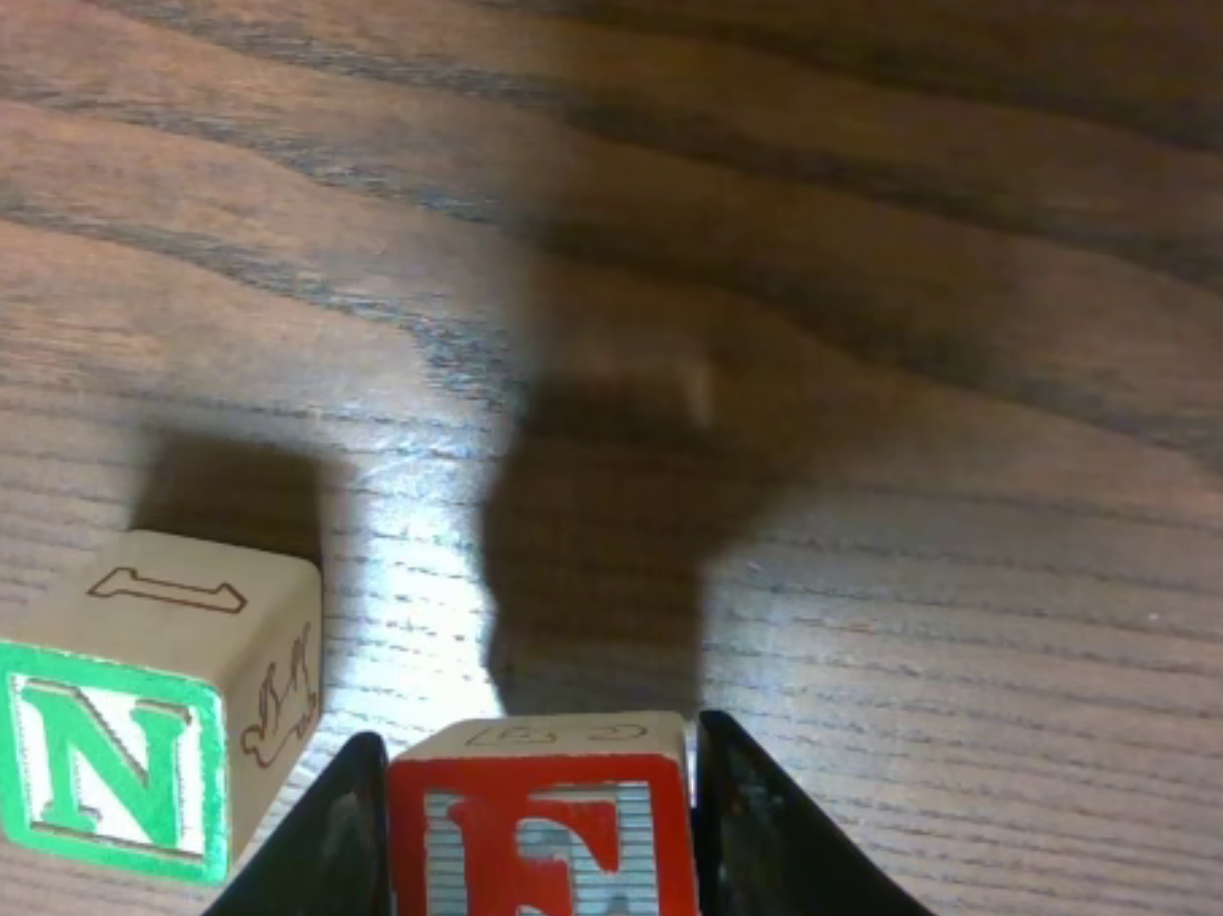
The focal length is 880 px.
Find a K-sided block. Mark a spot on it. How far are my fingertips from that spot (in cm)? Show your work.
Where the fingertips would meet: at (518, 798), depth: about 9.5 cm
K-sided block: at (544, 874), depth: about 7.9 cm
Forward = object depth - fingertip depth = 7.9 - 9.5 = -1.6 cm
Right of the fingertips: about 0.2 cm
Down from the fingertips: about 0.1 cm
Total distance = sqrt(forward^2 + right^2 + down^2) = sqrt((-1.6)^2 + 0.2^2 + 0.1^2) = 1.6 cm
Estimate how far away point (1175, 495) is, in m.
0.102
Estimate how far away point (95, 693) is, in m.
0.097
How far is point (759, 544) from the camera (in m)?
0.111
